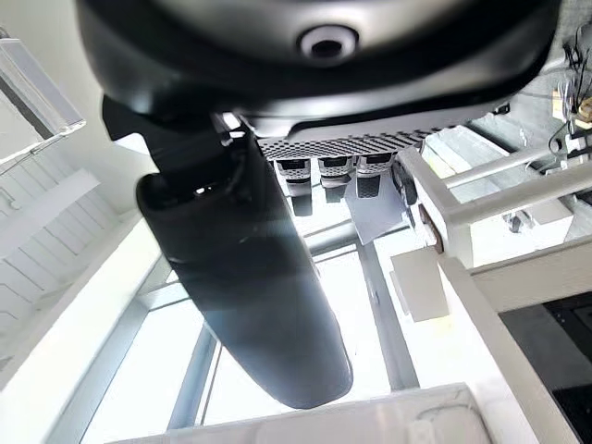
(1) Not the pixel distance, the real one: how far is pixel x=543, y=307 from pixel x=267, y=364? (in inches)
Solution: 20.4 in
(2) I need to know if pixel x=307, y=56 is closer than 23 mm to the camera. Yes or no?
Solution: no
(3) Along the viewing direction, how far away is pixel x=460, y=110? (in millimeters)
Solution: 59 mm
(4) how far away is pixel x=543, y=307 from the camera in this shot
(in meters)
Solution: 0.426 m
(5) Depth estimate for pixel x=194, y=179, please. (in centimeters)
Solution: 6.3 cm
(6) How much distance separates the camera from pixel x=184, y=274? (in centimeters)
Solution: 7.0 cm
